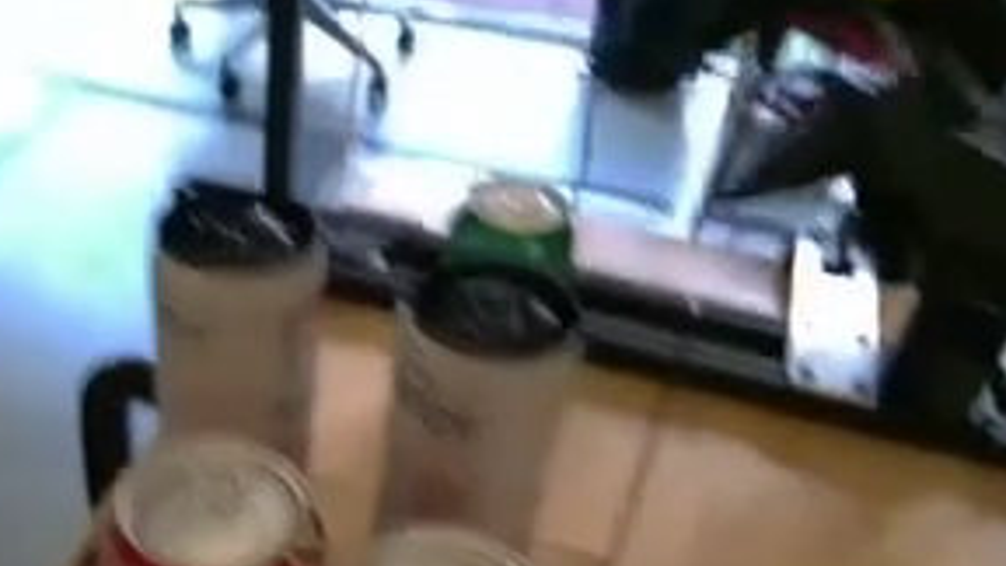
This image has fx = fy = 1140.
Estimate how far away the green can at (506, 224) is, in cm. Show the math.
Physical span: about 5.8 cm
Edge pixels: (456, 218), (571, 233)
Span in pixels = sqrt((571 - 456)^2 + (233 - 218)^2) = 116 px
Distance = focal length * physical span / span in pixels = 1140 * 5.8 / 116 = 57.0 cm
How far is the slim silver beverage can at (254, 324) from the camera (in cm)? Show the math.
Physical span: about 5.2 cm
Edge pixels: (159, 314), (316, 331)
Span in pixels = sqrt((316 - 159)^2 + (331 - 314)^2) = 158 px
Distance = focal length * physical span / span in pixels = 1140 * 5.2 / 158 = 37.5 cm
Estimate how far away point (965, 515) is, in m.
0.605
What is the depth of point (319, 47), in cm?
323.1
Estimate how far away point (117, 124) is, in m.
2.789
